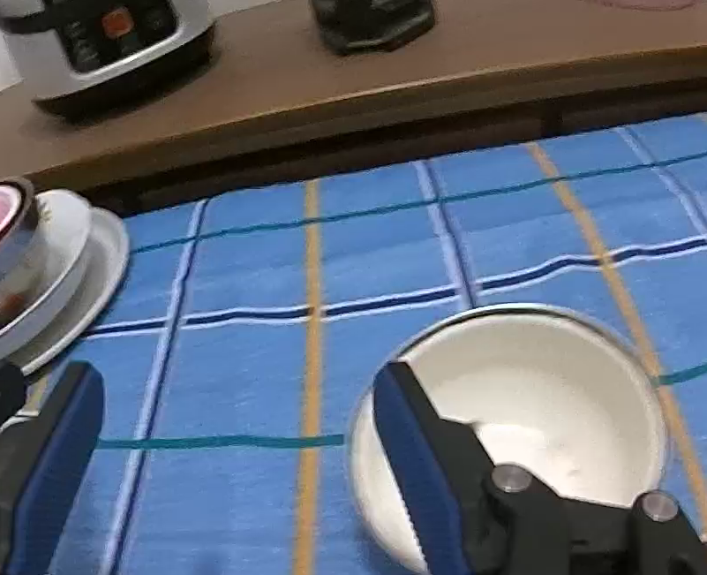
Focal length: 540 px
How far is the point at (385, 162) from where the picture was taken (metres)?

Its depth is about 0.406 m.

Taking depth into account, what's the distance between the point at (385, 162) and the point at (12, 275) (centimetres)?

It's about 27.6 cm.

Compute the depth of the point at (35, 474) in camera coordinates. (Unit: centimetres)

The point at (35, 474) sits about 7.3 cm away.

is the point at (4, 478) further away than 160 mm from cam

no

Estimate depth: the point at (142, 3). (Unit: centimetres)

The camera is 39.3 cm from the point at (142, 3).

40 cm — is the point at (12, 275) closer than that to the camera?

yes

